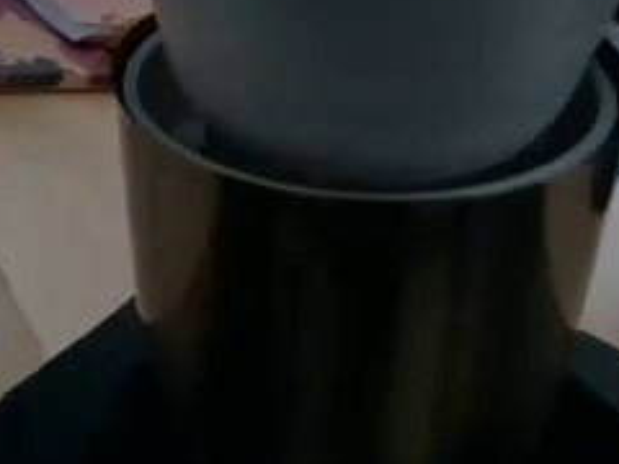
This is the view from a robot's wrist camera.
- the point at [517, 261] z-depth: 6.4 centimeters
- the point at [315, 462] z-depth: 7.0 centimeters
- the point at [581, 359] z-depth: 8.5 centimeters
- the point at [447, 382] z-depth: 6.7 centimeters
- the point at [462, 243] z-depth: 6.1 centimeters
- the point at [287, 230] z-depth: 6.0 centimeters
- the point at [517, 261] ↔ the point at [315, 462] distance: 2.3 centimeters
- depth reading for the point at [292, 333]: 6.5 centimeters
